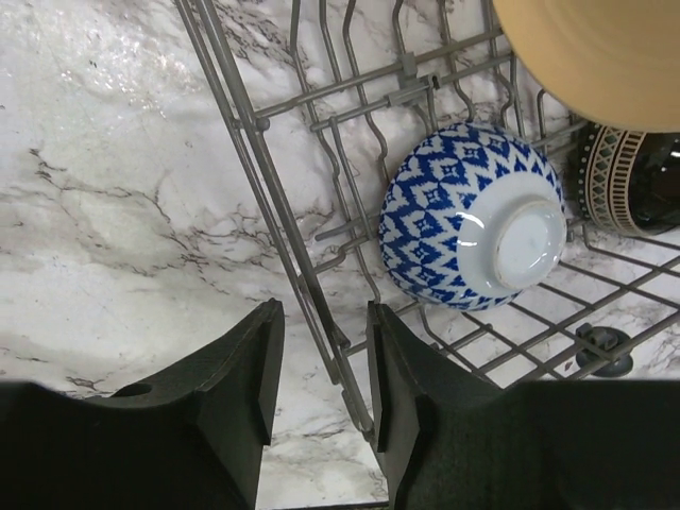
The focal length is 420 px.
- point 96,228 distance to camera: 20.5 centimeters
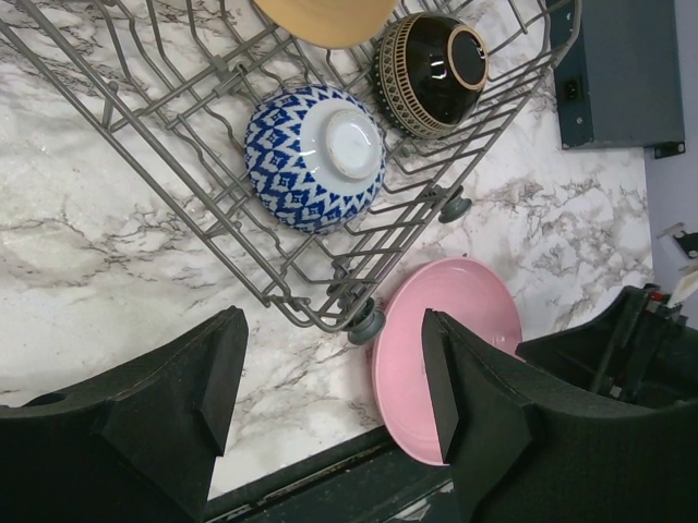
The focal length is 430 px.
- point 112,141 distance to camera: 24.5 centimeters
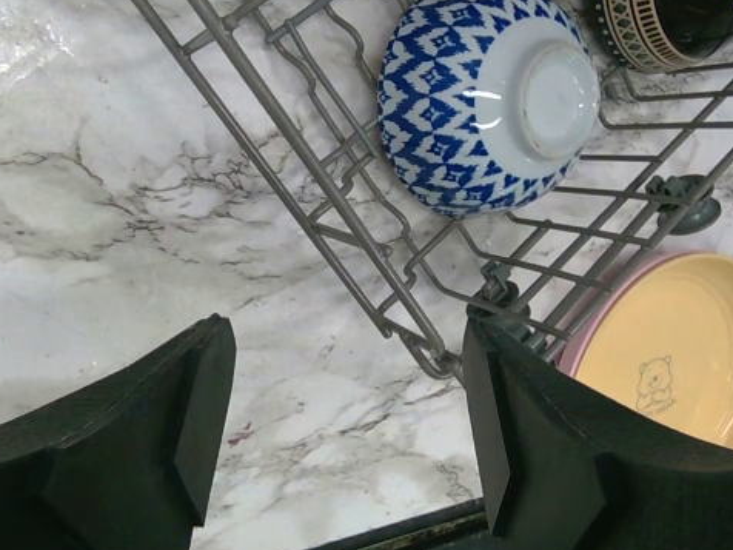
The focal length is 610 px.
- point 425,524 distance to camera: 37.3 centimeters
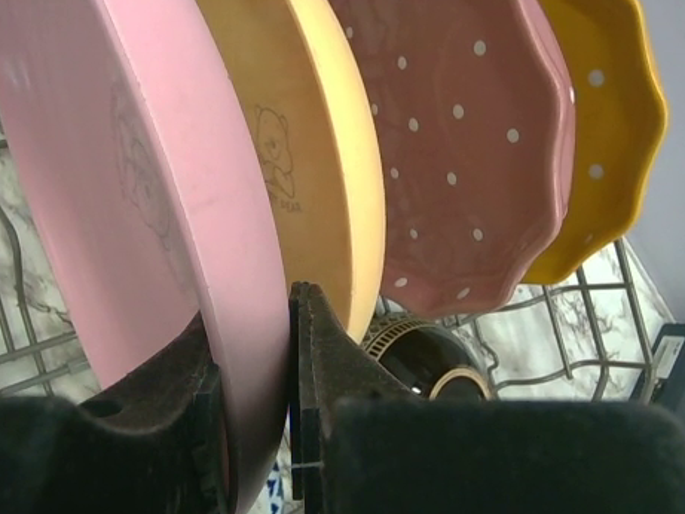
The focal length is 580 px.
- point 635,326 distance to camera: 57.3 centimeters
